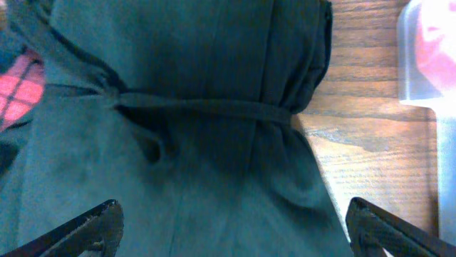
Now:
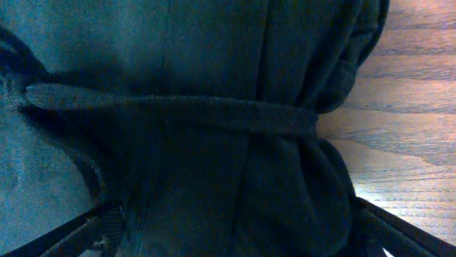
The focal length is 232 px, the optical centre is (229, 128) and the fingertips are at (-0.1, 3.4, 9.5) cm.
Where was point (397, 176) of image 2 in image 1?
[347, 160]
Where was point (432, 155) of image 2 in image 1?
[367, 145]
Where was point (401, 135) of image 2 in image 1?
[348, 132]
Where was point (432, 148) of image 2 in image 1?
[367, 140]
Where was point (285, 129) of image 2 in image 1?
[273, 118]
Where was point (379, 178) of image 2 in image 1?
[336, 162]
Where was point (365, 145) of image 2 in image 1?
[326, 139]
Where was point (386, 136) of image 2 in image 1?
[338, 133]
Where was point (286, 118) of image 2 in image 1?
[274, 112]
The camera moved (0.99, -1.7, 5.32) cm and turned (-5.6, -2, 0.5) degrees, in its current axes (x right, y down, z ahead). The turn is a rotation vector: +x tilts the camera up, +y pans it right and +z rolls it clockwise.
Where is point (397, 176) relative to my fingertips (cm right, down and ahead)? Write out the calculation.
In image 1: (347, 160)
Lens distortion: small
With the camera's turn undone = (347, 160) rotated by (5.6, 2, -0.5) degrees = (357, 136)
Disparity in x = 357 - 397 = -40 px
Pixels from centre = 357 - 229 = 128 px
Depth = (focal length × move right - pixels from centre × move ahead) / disparity = (232 × 0.99 - 128 × 5.32) / (-40) = (229.68 - 680.96) / (-40) = -451.28 / (-40) = 11.3 cm
Right of the camera = (x - centre x) × depth / focal length = (397 - 229) × 11.3 / 232 = 8.2 cm
Down from the camera = (y - centre y) × depth / focal length = (176 - 128) × 11.3 / 232 = 2.3 cm
From the fingertips = (right, down, depth) - fingertips = (8.2, 2.3, 11.3) - (-0.1, 3.4, 9.5) = (8.3, -1.1, 1.8) cm
Between the fingers? no
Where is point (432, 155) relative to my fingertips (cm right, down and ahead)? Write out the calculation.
In image 1: (367, 145)
Lens distortion: small
With the camera's turn undone = (367, 145) rotated by (5.6, 2, -0.5) degrees = (378, 121)
Disparity in x = 378 - 432 = -54 px
Pixels from centre = 378 - 229 = 149 px
Depth = (focal length × move right - pixels from centre × move ahead) / disparity = (232 × 0.99 - 149 × 5.32) / (-54) = (229.68 - 792.68) / (-54) = -563 / (-54) = 10.4 cm
Right of the camera = (x - centre x) × depth / focal length = (432 - 229) × 10.4 / 232 = 9.1 cm
Down from the camera = (y - centre y) × depth / focal length = (155 - 128) × 10.4 / 232 = 1.2 cm
From the fingertips = (right, down, depth) - fingertips = (9.1, 1.2, 10.4) - (-0.1, 3.4, 9.5) = (9.2, -2.2, 0.9) cm
Between the fingers? no
